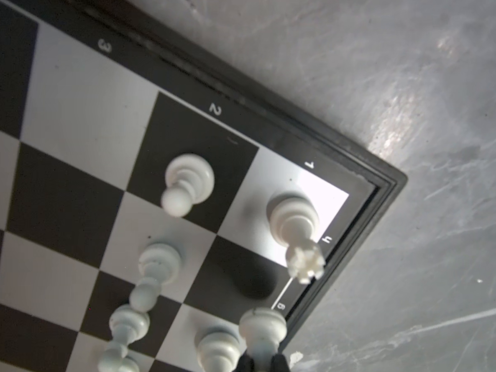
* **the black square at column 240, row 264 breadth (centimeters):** 3.4
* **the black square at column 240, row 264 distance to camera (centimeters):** 11.3
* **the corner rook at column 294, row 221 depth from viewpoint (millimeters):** 94
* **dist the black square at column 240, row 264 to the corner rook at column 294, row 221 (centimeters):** 3.2
